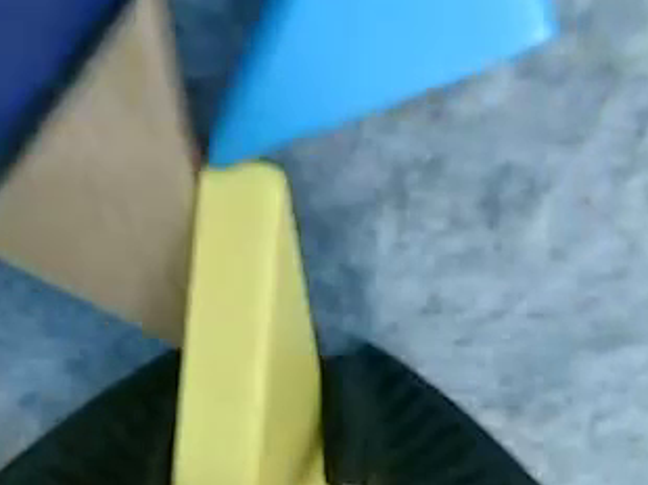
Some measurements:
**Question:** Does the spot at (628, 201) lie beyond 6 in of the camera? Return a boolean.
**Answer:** false

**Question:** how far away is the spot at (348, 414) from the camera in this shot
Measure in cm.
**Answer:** around 10.8 cm

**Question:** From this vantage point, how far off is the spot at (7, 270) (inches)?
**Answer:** around 4.3 in

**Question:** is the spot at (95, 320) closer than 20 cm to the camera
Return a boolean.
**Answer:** true

